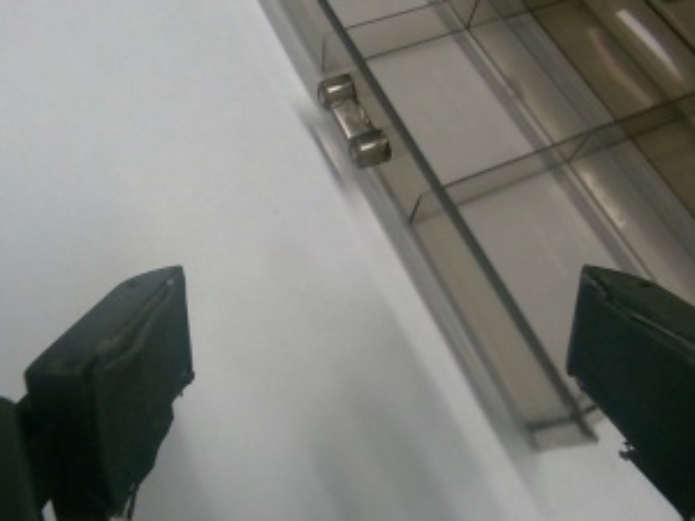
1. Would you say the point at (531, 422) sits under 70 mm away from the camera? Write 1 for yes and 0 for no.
0
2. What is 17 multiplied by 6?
17 multiplied by 6 is 102.
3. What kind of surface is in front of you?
A plain white surface
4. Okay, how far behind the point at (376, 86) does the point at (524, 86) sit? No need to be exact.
45 mm
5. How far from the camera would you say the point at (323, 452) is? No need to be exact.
139 mm
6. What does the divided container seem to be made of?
Clear plastic or acrylic
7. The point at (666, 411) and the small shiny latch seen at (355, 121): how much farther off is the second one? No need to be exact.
95 mm
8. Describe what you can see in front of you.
A see-through container with dividers sits at an angle on a plain white surface. A small shiny metallic fitting is attached to its near side. Two dark gripper fingers come in from the left and right edges of the view.
